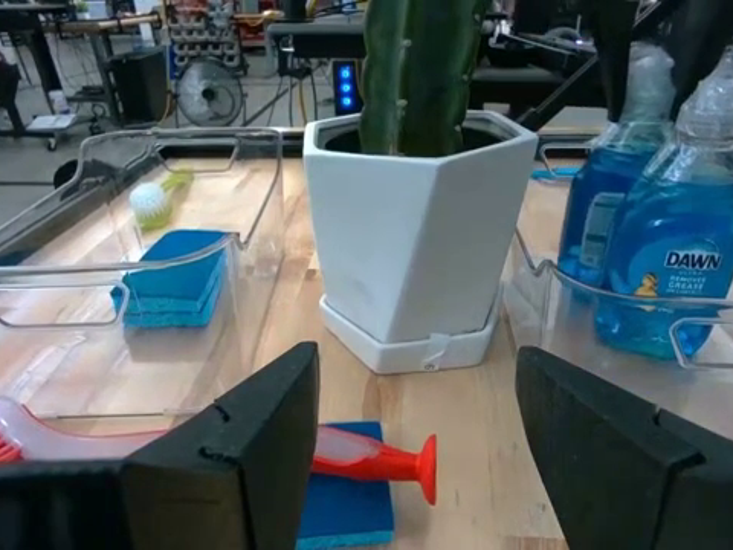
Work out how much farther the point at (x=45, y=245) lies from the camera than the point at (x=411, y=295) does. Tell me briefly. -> Around 17.6 centimetres, I think.
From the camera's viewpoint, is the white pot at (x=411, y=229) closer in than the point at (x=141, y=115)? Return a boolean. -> True
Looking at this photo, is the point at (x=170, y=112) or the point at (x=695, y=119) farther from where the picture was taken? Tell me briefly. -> The point at (x=170, y=112) is further away.
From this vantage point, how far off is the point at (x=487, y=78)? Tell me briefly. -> Estimated at 99.0 centimetres.
